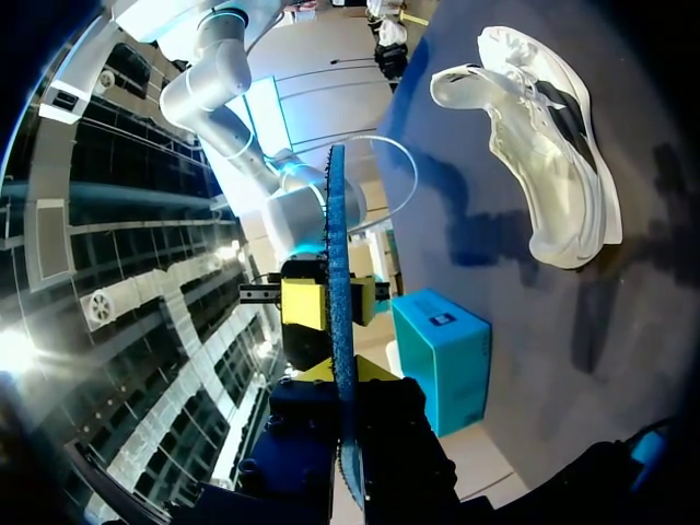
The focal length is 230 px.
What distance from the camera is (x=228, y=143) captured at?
1.318ft

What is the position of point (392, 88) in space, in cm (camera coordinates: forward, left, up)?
(183.6, -45.6, 186.7)

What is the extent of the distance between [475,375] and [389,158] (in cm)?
77.4

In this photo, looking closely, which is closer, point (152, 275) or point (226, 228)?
point (152, 275)

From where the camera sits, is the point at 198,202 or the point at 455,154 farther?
the point at 198,202

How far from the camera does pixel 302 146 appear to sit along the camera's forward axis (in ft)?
6.427

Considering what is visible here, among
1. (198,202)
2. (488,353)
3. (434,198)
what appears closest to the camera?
(488,353)

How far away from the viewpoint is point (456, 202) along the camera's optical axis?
45.1 centimetres

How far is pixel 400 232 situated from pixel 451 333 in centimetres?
57.6

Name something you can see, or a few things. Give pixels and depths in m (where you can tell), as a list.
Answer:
- insole (341, 327): 0.077 m
- shoe (547, 143)

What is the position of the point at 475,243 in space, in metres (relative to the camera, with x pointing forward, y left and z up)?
(0.419, -0.259, 0.050)

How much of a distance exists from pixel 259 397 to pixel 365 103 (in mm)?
6959

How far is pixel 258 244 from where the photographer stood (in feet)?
7.342

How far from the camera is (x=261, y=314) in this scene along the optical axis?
6.622 m

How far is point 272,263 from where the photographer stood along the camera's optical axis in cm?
232.8

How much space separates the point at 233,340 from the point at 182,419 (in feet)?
8.600

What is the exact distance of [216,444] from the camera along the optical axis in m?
3.341

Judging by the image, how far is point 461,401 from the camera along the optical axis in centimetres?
42.2
